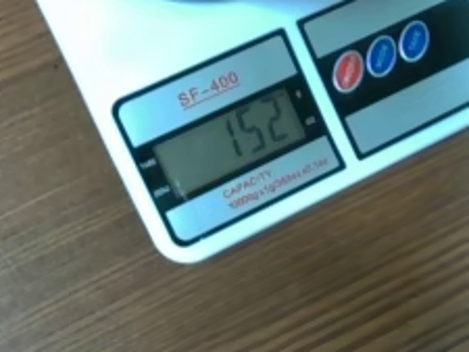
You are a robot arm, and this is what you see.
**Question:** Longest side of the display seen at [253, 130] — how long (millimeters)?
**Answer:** Along its longest axis, the display seen at [253, 130] measures 52 millimeters.

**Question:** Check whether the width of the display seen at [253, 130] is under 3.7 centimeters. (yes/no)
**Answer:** Yes

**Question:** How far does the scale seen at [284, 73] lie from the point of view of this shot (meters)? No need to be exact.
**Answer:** From the lens, the scale seen at [284, 73] is about 0.24 meters away.

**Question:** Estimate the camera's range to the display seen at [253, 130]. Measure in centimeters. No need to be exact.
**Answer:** From the lens, the display seen at [253, 130] is about 24 centimeters away.

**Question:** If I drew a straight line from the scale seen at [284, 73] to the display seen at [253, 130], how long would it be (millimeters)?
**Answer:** The distance from the scale seen at [284, 73] to the display seen at [253, 130] is 23 millimeters.

